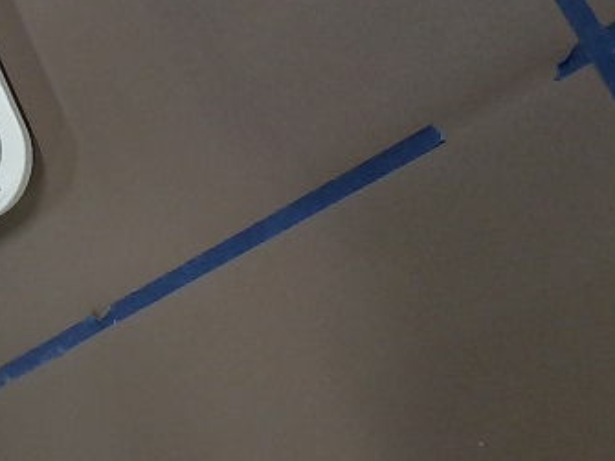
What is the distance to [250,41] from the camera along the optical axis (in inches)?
15.63

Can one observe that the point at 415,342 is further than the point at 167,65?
No

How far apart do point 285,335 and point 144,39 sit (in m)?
0.161

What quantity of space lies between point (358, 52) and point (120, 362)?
0.193 m

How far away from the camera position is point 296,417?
398mm

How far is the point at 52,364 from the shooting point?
0.440 m

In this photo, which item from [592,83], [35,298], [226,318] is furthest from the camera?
[35,298]

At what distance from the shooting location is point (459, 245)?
1.220 feet

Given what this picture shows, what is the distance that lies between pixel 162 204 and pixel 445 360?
152 mm

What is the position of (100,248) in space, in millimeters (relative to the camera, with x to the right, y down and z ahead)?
(-106, 10, 428)

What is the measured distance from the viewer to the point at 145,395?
1.386ft

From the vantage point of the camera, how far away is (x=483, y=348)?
37.1 cm

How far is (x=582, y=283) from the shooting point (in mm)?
357

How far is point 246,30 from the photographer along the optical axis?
397 millimetres

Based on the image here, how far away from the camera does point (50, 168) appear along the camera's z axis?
435mm

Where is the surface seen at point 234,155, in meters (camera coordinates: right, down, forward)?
(-0.035, -0.036, 0.402)

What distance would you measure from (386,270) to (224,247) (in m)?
0.078

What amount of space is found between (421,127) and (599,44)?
0.078 metres

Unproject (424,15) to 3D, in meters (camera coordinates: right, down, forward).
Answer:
(0.051, -0.094, 0.371)

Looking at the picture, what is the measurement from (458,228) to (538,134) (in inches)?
2.02

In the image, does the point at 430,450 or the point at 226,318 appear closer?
the point at 430,450

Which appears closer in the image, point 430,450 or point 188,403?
point 430,450

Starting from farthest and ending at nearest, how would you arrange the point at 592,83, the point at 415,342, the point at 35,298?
the point at 35,298
the point at 415,342
the point at 592,83
